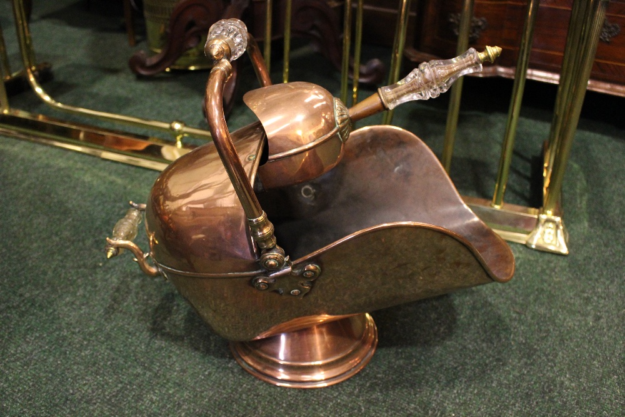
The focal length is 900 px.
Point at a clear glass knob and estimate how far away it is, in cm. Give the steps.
Position in the image: (435, 77)
Edges: (382, 100), (500, 49)
Span in pixels = sqrt((500 - 382)**2 + (100 - 49)**2) = 129 px
Actual span ~ 13.7 cm
Distance = focal length * actual span / span in pixels = 900 * 13.7 / 129 = 95.6 cm
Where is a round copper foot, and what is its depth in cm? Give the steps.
Position in the image: (311, 354)
Edges: (239, 364), (376, 341)
Span in pixels = sqrt((376 - 239)**2 + (364 - 341)**2) = 139 px
Actual span ~ 17.5 cm
Distance = focal length * actual span / span in pixels = 900 * 17.5 / 139 = 113.3 cm
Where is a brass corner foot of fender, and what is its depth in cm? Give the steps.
Position in the image: (549, 235)
Edges: (538, 214), (565, 254)
Span in pixels = sqrt((565 - 538)**2 + (254 - 214)**2) = 48 px
Actual span ~ 7.5 cm
Distance = focal length * actual span / span in pixels = 900 * 7.5 / 48 = 140.6 cm
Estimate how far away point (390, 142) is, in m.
1.181
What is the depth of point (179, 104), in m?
1.885
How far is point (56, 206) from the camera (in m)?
1.489
